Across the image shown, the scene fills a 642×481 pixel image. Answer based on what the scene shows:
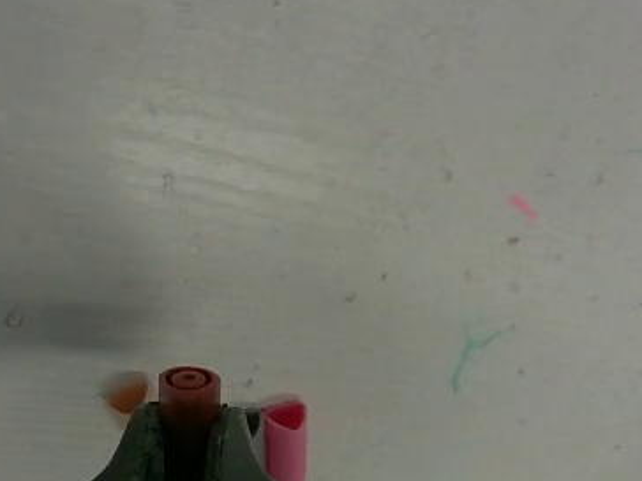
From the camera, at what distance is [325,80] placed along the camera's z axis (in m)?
0.157

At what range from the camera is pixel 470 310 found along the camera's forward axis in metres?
0.207

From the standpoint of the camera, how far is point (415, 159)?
0.176 metres

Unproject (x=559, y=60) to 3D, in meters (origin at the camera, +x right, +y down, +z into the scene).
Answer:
(0.058, -0.044, 0.180)

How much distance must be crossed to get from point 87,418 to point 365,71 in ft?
0.357

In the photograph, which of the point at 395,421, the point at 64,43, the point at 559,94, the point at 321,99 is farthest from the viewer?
the point at 395,421

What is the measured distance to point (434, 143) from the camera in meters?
0.176

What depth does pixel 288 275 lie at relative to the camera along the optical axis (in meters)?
0.175

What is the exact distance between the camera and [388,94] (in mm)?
165

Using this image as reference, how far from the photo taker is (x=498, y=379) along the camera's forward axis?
226 millimetres

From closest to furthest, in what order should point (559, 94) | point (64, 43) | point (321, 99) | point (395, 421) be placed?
point (64, 43), point (321, 99), point (559, 94), point (395, 421)

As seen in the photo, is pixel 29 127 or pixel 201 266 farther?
pixel 201 266

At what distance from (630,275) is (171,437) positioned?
0.542 feet

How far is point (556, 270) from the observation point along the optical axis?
0.700ft

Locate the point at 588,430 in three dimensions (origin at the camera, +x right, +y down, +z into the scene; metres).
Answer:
(0.098, 0.071, 0.259)

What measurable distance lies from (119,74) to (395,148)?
2.69 inches

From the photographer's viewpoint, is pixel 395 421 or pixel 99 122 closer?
pixel 99 122

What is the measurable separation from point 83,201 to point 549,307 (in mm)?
145

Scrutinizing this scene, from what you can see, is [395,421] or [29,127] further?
[395,421]

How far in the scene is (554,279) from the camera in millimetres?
215

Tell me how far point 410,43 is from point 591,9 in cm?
4.9

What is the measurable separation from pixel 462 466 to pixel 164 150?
15.7 centimetres

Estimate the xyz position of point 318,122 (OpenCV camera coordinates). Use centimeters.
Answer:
(-0.1, -2.6, 16.0)
